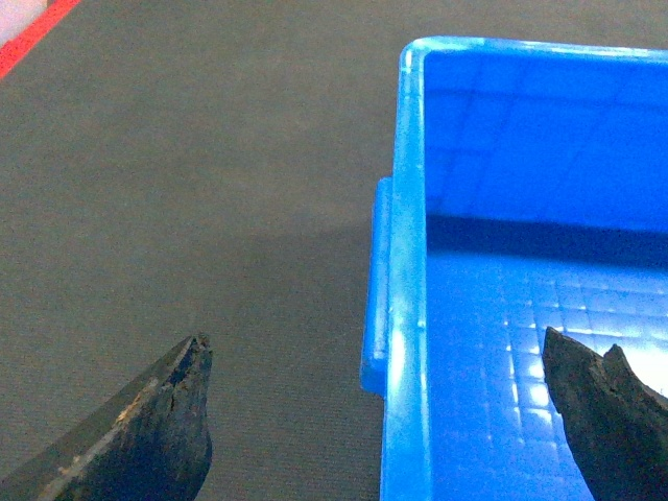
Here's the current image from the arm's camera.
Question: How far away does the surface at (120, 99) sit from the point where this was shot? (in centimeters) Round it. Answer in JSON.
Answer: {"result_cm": 52}

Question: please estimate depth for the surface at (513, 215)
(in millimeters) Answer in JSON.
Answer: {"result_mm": 382}

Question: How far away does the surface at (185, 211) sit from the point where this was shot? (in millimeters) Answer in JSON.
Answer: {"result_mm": 409}

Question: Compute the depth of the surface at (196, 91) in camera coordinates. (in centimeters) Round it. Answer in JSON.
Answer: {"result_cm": 54}

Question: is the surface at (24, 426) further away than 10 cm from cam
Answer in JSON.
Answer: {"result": true}

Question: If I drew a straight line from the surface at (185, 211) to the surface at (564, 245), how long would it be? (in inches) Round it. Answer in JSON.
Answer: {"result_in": 14}

